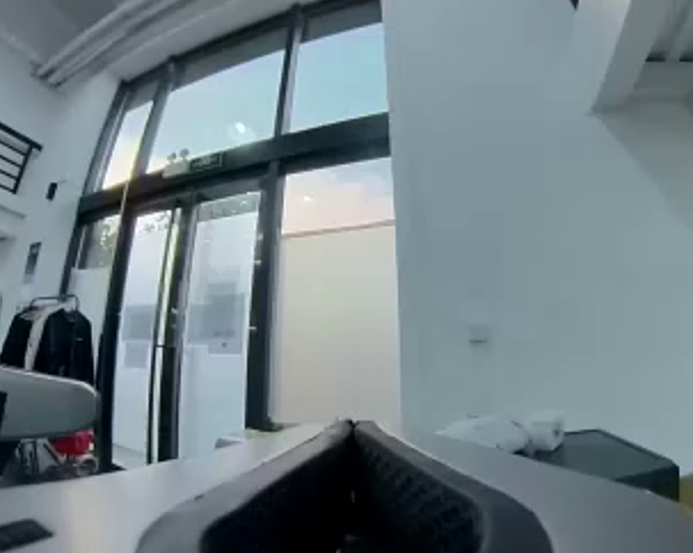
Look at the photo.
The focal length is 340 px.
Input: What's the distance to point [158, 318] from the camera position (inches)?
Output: 97.8 inches
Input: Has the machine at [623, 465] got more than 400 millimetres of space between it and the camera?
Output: Yes
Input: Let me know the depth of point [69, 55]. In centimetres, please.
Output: 330.5 centimetres
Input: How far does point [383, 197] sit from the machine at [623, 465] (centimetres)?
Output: 186.2 centimetres
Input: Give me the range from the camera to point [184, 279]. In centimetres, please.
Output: 250.4 centimetres
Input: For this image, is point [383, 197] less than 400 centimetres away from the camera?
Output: Yes
